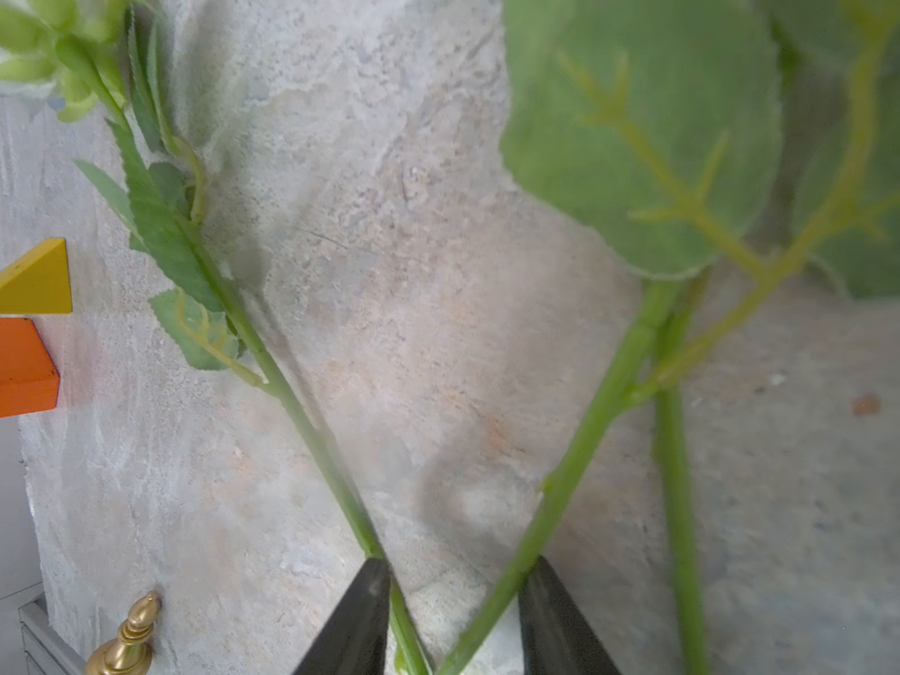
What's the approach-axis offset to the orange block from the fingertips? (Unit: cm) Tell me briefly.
That'd be 17.8 centimetres.

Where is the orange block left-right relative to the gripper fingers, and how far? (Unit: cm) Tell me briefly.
It's 31.9 centimetres to the left.

